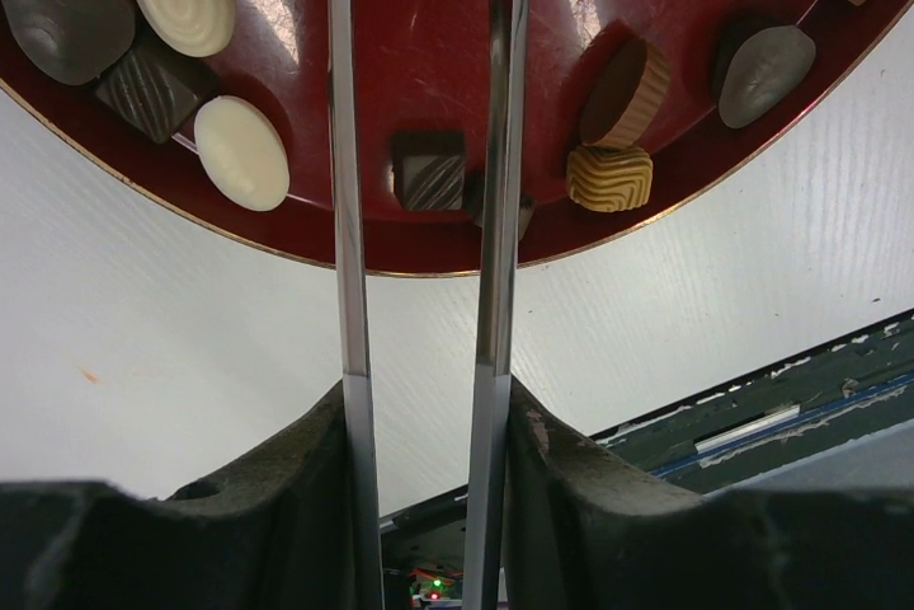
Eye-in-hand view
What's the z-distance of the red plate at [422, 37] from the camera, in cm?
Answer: 18.0 centimeters
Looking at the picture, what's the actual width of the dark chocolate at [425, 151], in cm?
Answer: 2.5 centimeters
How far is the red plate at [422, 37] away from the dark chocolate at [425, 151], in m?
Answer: 0.037 meters
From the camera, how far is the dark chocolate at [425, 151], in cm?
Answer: 19.2 centimeters
